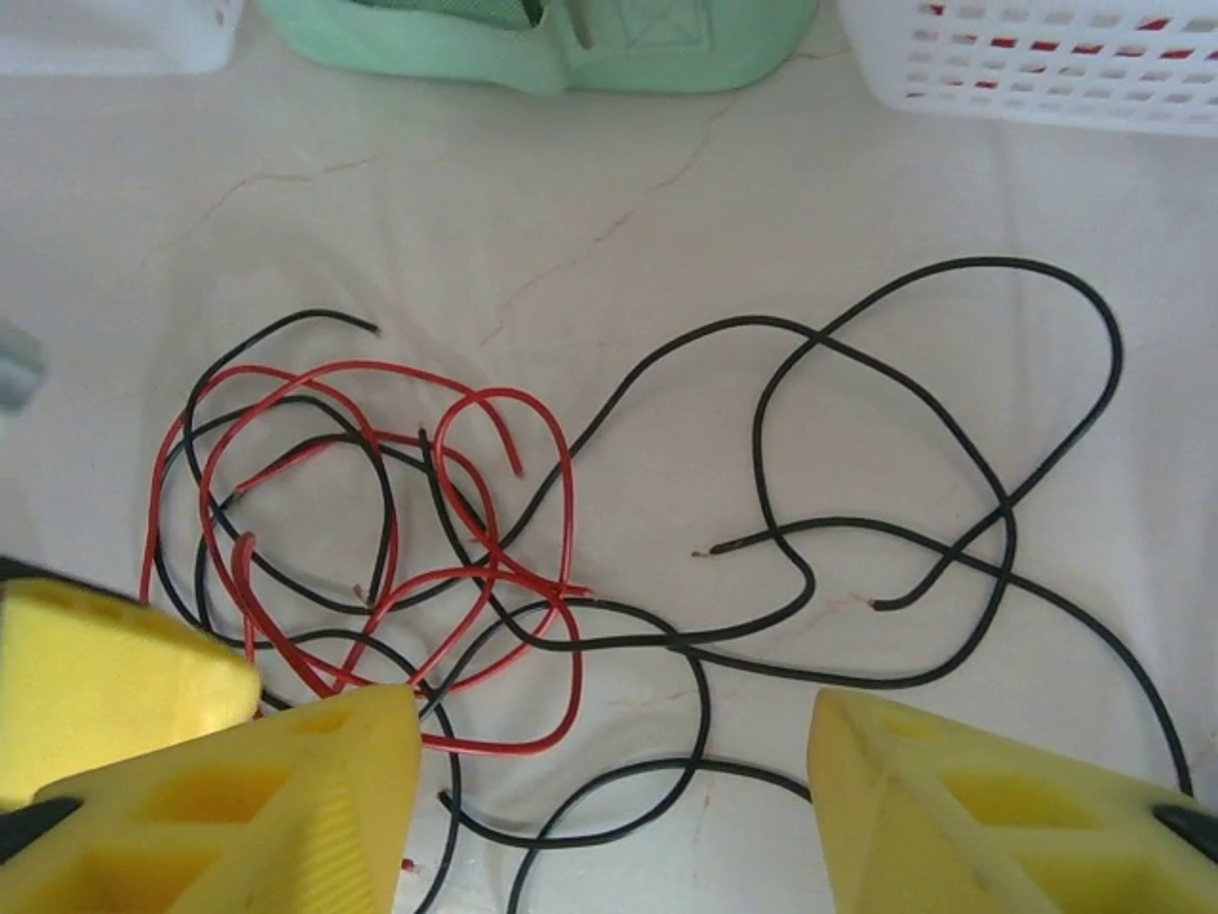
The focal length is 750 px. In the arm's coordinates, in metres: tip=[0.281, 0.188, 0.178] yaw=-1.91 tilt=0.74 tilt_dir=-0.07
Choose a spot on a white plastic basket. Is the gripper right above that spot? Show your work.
White plastic basket: at (48, 37)
Spot straight below the gripper: (728, 672)
Error right in the picture ~ -0.295 m
Error up in the picture ~ 0.275 m
Picture right, in the arm's axes = (cos(yaw), sin(yaw)) = (cos(-1.91), sin(-1.91)) = (-0.333, -0.943)
Picture up, in the arm's axes = (-sin(yaw), cos(yaw)) = (0.943, -0.333)
Move = error right * picture right + error up * picture up = -0.295 * (-0.333, -0.943) + 0.275 * (0.943, -0.333) = (0.358, 0.187) m
Goal = tip + move = (0.281, 0.188) + (0.358, 0.187) = (0.639, 0.375) m
Length of the move = sqrt(0.358**2 + 0.187**2) = 0.404 m
Lined up (within 0.02 m)? 0.404 >= 0.02, so no
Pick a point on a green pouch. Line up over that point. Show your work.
Green pouch: at (623, 46)
Spot straight below the gripper: (728, 672)
Error right in the picture ~ -0.027 m
Error up in the picture ~ 0.217 m
Picture right, in the arm's axes = (cos(yaw), sin(yaw)) = (cos(-1.91), sin(-1.91)) = (-0.333, -0.943)
Picture up, in the arm's axes = (-sin(yaw), cos(yaw)) = (0.943, -0.333)
Move = error right * picture right + error up * picture up = -0.027 * (-0.333, -0.943) + 0.217 * (0.943, -0.333) = (0.214, -0.047) m
Goal = tip + move = (0.281, 0.188) + (0.214, -0.047) = (0.495, 0.141) m
Length of the move = sqrt(0.214**2 + (-0.047)**2) = 0.219 m
Lined up before moving (within 0.02 m)? 0.219 >= 0.02, so no
